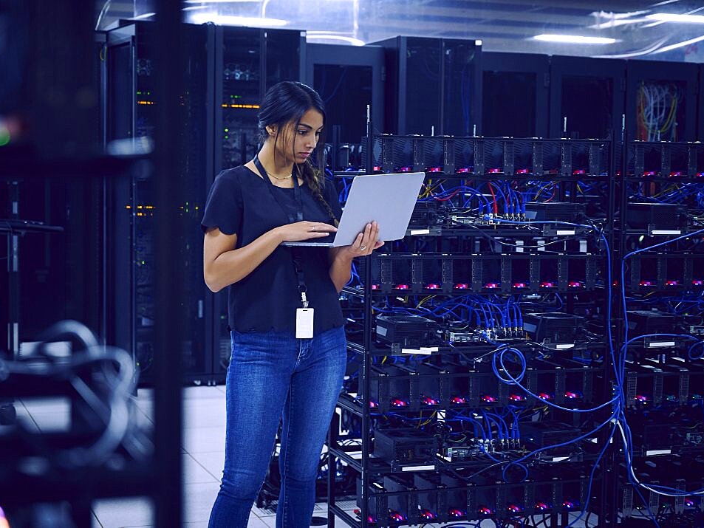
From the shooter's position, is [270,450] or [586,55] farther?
[586,55]

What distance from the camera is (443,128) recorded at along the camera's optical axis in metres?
6.34

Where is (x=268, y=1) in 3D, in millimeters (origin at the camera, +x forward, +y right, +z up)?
(7894, -735, 2308)

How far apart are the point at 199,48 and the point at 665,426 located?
3960mm

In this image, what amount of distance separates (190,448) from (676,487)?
101 inches

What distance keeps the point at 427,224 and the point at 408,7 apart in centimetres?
551

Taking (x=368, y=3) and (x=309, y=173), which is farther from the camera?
(x=368, y=3)

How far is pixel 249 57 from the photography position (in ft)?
20.3

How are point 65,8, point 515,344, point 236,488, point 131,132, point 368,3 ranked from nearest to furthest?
point 65,8
point 236,488
point 515,344
point 131,132
point 368,3

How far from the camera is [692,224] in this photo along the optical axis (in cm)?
372

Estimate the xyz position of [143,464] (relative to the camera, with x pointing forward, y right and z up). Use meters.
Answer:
(0.90, -0.21, -0.20)

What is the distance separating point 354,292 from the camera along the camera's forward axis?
11.5 ft

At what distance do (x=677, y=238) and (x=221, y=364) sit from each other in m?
3.53

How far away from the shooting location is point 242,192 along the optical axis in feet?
8.09

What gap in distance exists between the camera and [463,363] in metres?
3.63

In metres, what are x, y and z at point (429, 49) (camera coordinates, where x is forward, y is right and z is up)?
(6.37, 0.55, 1.52)

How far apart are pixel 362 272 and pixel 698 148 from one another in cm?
154

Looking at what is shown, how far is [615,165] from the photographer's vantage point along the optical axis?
3598 mm

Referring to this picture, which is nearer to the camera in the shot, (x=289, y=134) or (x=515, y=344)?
(x=289, y=134)

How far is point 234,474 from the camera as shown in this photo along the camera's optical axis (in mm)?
2437

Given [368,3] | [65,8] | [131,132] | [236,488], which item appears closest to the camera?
[65,8]

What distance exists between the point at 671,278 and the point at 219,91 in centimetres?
351

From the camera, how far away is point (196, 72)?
6105mm
